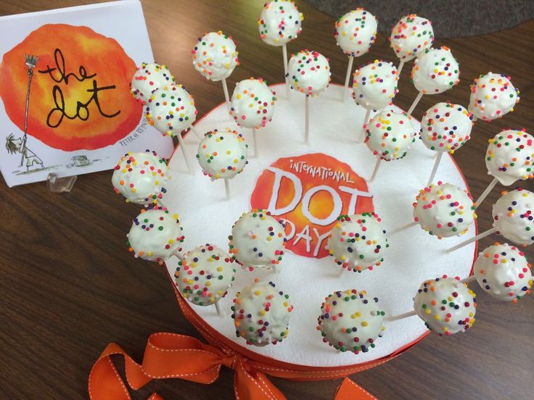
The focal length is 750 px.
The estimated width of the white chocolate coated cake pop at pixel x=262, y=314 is 40 mm.
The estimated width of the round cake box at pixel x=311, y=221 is 243 mm.
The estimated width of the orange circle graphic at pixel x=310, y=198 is 97 mm.
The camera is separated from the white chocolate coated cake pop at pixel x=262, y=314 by 501 mm.
